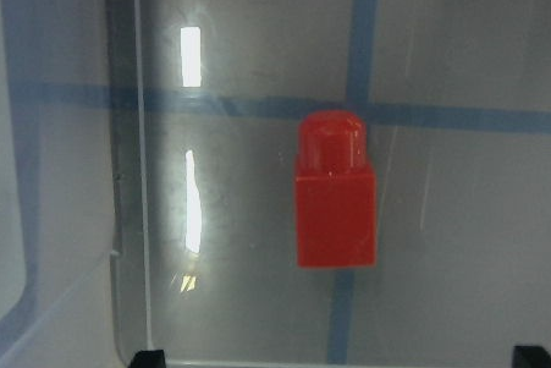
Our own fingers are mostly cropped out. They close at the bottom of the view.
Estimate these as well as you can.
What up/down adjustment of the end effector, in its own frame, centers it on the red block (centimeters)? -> up by 3.7 cm
